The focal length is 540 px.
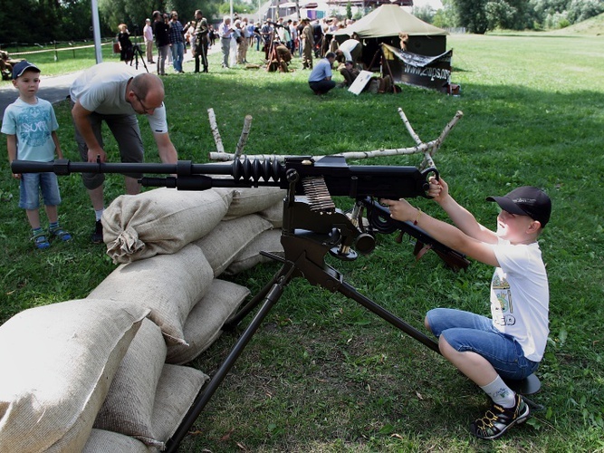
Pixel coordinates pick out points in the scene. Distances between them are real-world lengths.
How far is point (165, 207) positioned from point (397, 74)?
1324 cm

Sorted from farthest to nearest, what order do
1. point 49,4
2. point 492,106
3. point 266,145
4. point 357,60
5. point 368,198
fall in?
point 49,4 > point 357,60 > point 492,106 > point 266,145 > point 368,198

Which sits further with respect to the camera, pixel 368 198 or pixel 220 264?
pixel 220 264

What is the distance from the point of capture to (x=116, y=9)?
154 ft

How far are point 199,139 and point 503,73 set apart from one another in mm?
13771

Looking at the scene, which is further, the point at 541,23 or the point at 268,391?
the point at 541,23

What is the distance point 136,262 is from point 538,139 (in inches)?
301

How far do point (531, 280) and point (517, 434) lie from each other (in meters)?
0.82

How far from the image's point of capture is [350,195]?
8.19ft

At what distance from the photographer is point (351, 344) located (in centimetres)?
357

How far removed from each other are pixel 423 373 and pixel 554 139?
7.07m

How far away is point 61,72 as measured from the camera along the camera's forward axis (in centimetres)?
1867

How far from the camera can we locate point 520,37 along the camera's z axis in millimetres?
49773

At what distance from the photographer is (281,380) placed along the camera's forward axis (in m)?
3.19

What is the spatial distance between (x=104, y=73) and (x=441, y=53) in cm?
1522

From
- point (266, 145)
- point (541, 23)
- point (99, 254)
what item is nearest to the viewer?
point (99, 254)

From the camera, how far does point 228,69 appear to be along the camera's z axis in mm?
19937

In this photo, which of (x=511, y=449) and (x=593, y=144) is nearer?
(x=511, y=449)

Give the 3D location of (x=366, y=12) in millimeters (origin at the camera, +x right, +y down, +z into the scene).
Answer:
(7647, -25458, 63885)

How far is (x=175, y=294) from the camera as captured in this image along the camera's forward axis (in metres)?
3.12

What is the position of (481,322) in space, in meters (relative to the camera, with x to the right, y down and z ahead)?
(1.03, 0.55, 3.07)

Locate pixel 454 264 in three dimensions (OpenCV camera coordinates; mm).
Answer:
(1276, 315, 4496)

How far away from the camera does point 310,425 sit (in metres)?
2.85
